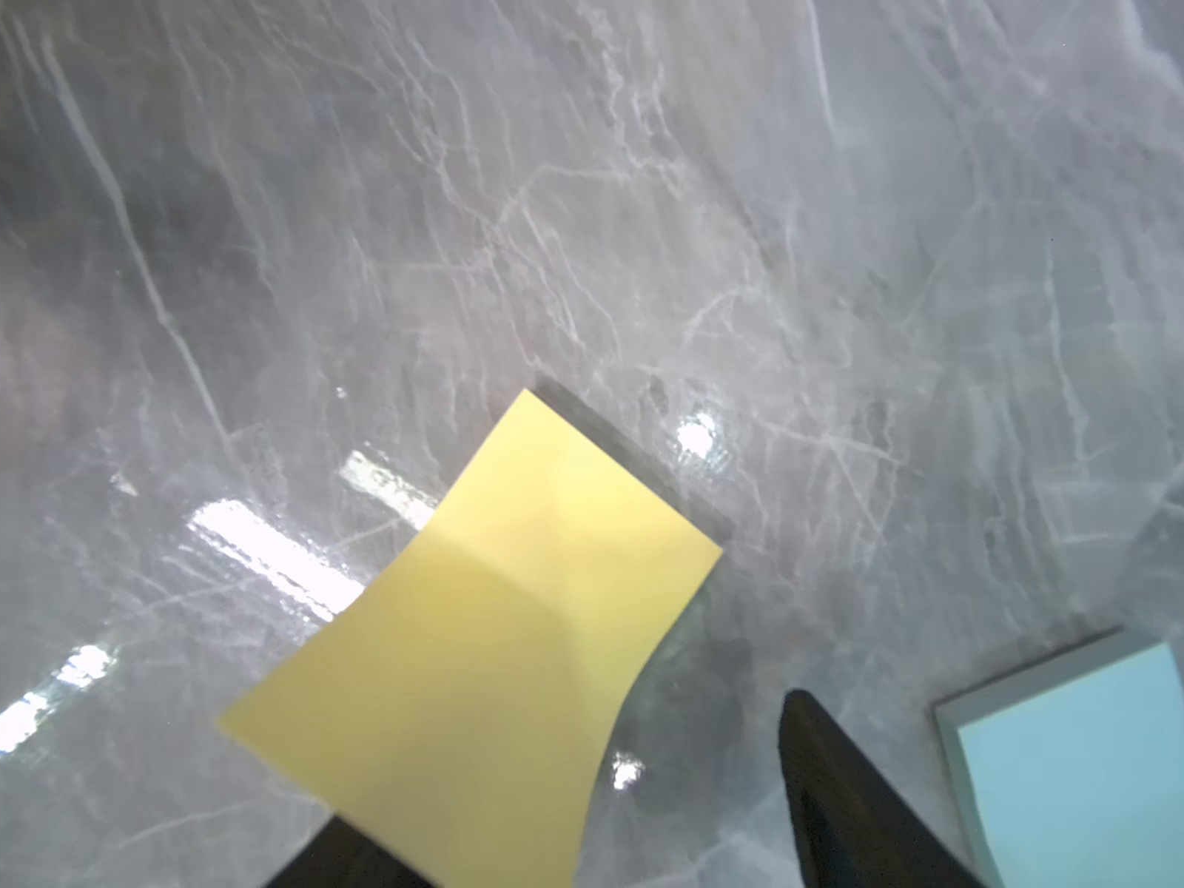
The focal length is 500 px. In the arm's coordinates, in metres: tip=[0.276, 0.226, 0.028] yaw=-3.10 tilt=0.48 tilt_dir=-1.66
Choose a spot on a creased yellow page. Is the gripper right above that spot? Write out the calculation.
Creased yellow page: at (440, 713)
Spot straight below the gripper: (626, 700)
Offset right in the picture: about -0.031 m
Offset up in the picture: about 0.008 m (measured in the arm's xy plane; from this camera angle, the point appears below the landing spot)
Picture right, in the arm's axes = (cos(yaw), sin(yaw)) = (cos(-3.10), sin(-3.10)) = (-0.999, -0.042)
Picture up, in the arm's axes = (-sin(yaw), cos(yaw)) = (0.042, -0.999)
Move = offset right * picture right + offset up * picture up = -0.031 * (-0.999, -0.042) + 0.008 * (0.042, -0.999) = (0.031, -0.007) m
Goal = tip + move = (0.276, 0.226) + (0.031, -0.007) = (0.307, 0.219) m
Distance to move = sqrt(0.031^2 + (-0.007)^2) = 0.032 m
Lined up (within 0.02 m)? 0.032 >= 0.02, so no
